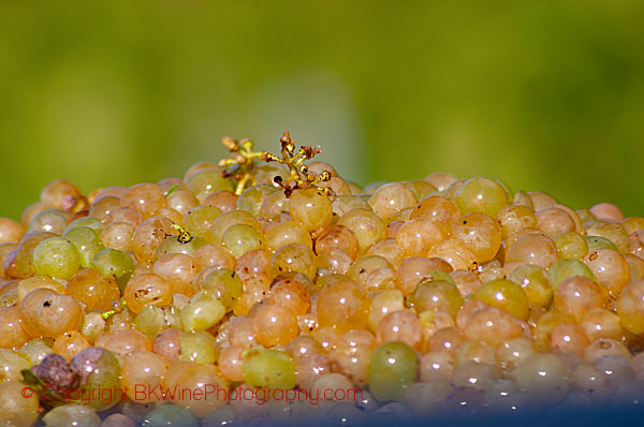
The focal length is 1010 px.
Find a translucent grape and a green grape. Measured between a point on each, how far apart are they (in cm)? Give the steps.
Translucent grape: pixel (392, 370), depth ≈ 23.3 cm
Green grape: pixel (97, 376), depth ≈ 24.5 cm
Gap across the image ≈ 7.1 cm
Depth gap = 24.5 - 23.3 = 1.2 cm
Straight-line distance = √(gap across the image² + depth gap²) = √(7.1² + 1.2²) = 7.2 cm
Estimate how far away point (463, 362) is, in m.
0.235
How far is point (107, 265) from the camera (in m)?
0.286
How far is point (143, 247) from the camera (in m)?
0.293
